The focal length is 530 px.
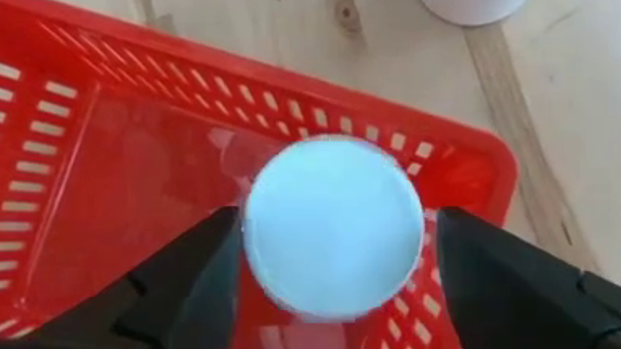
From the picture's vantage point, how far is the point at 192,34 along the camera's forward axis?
18.8cm

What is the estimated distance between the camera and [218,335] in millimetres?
87

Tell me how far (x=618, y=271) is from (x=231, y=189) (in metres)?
0.126

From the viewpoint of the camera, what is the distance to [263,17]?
0.608 ft

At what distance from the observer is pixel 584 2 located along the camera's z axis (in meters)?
0.171

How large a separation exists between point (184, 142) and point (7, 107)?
56mm

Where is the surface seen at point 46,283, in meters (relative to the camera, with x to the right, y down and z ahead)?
(-0.095, 0.039, 0.189)

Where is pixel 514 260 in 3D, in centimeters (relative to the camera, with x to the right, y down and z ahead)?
(3.1, 1.3, 8.1)

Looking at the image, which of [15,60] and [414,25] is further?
[414,25]

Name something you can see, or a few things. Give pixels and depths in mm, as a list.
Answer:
- pill bottle (333,228): 103 mm

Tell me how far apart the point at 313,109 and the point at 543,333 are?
0.260 ft

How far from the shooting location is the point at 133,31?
5.10 inches

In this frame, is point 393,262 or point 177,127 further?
point 177,127

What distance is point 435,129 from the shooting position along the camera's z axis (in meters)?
0.120

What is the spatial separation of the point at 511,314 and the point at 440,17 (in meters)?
0.123

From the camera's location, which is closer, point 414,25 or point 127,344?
point 127,344

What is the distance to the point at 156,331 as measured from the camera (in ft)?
0.198

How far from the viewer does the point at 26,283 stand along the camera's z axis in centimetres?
19.0
